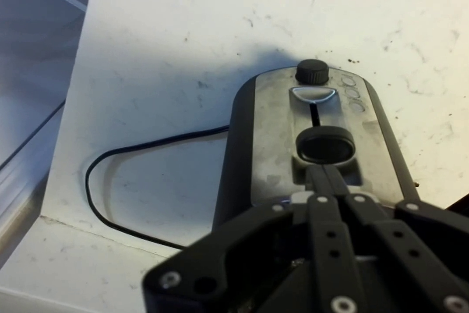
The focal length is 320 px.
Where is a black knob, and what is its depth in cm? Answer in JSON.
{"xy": [312, 72], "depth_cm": 26.6}
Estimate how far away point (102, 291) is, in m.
0.460
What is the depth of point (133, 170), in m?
0.415
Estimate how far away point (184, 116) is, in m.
0.360
